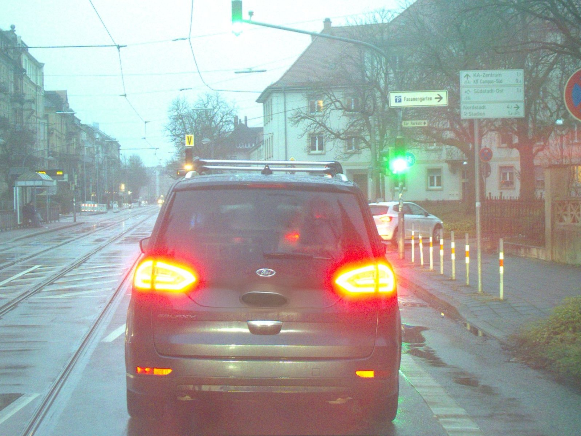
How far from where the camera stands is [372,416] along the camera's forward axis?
757cm

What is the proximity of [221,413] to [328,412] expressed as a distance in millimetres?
643

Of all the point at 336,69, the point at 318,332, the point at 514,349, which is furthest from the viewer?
the point at 336,69

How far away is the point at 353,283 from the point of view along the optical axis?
761cm

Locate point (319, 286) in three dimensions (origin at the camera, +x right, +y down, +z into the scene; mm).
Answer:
(178, 413, 7548)

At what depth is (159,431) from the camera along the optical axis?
754 centimetres

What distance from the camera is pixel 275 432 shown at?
24.6 ft

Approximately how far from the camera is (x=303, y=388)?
754 cm

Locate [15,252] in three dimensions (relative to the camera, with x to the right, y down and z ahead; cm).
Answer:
(-948, 118, 4302)

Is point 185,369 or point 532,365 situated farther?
point 532,365

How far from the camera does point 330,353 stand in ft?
24.6

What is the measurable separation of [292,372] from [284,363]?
0.10m

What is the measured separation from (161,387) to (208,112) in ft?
121

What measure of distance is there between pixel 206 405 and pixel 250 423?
29 cm

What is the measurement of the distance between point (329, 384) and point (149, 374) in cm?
108

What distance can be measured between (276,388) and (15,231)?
121 ft

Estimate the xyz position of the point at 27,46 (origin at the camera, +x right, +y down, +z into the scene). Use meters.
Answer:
(-9.04, -5.83, 42.71)

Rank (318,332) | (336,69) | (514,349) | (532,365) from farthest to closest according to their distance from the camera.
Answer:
(336,69), (514,349), (532,365), (318,332)

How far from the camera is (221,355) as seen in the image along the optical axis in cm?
750

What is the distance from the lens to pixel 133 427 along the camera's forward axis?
7.62m

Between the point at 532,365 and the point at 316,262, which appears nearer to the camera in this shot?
the point at 316,262

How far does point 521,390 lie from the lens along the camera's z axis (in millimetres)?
10598

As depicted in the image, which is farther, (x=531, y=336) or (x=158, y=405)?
(x=531, y=336)
